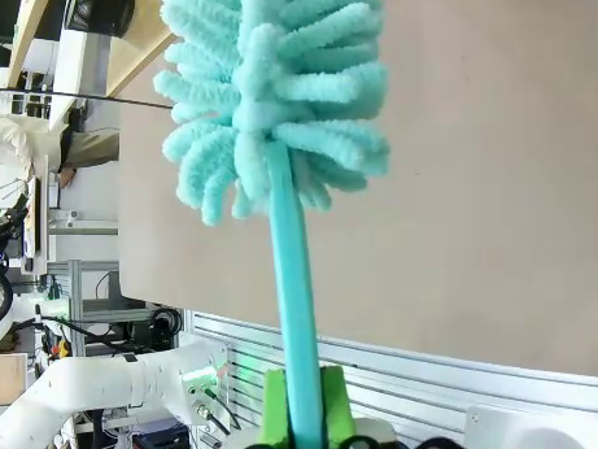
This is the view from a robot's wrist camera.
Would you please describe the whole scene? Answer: A fluffy teal duster with a long, smooth handle is seen over a large, plain tan surface with a metal rail along its edge. A white robot arm is at the lower left, and a cluttered workspace with cables and metal framing is in the background. Part of a person can also be seen at the left.
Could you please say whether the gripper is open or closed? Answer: The gripper is closed around the duster's handle.
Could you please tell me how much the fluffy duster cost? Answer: Sorry, the photo can't show that.
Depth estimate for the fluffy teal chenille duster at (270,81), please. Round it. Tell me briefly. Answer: The fluffy teal chenille duster at (270,81) sits about 13 cm away.
